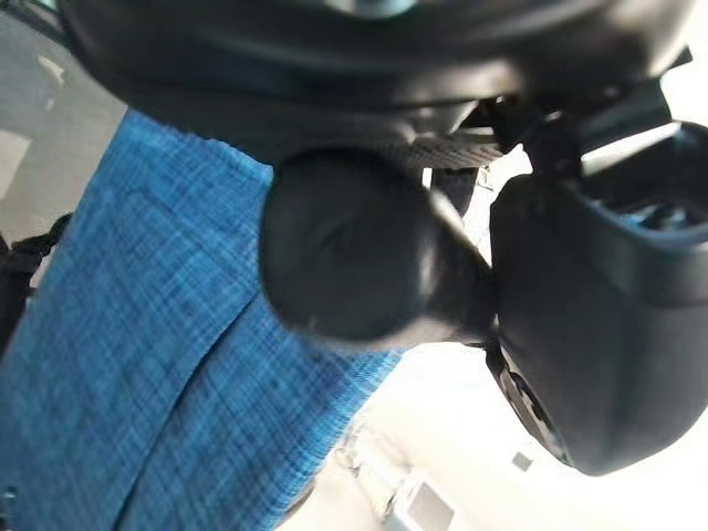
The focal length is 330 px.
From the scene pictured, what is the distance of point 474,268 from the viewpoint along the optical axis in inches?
2.88

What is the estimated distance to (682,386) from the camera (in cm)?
6.8

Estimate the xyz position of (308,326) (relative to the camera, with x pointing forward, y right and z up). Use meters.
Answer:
(0.061, -0.011, -0.009)

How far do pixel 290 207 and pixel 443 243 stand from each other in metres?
0.028

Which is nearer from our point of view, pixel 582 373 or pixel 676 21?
pixel 676 21

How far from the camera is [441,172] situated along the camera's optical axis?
0.121 meters

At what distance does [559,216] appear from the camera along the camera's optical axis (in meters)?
0.063

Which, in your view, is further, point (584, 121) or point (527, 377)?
point (527, 377)

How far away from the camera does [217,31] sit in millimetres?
43

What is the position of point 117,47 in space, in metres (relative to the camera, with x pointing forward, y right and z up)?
(0.044, -0.034, 0.031)

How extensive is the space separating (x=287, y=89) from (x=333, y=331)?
3.9 centimetres

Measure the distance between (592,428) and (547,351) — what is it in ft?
0.063

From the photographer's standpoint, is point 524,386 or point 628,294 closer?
point 628,294

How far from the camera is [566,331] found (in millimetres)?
74

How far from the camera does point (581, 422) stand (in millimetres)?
78

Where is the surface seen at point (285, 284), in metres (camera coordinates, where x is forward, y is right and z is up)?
(0.060, -0.015, -0.001)

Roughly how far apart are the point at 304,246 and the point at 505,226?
0.150 feet

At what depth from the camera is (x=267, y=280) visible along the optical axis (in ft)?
0.206

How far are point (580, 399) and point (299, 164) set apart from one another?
3.13 inches

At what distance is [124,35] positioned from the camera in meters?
0.043

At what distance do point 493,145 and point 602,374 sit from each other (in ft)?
0.185
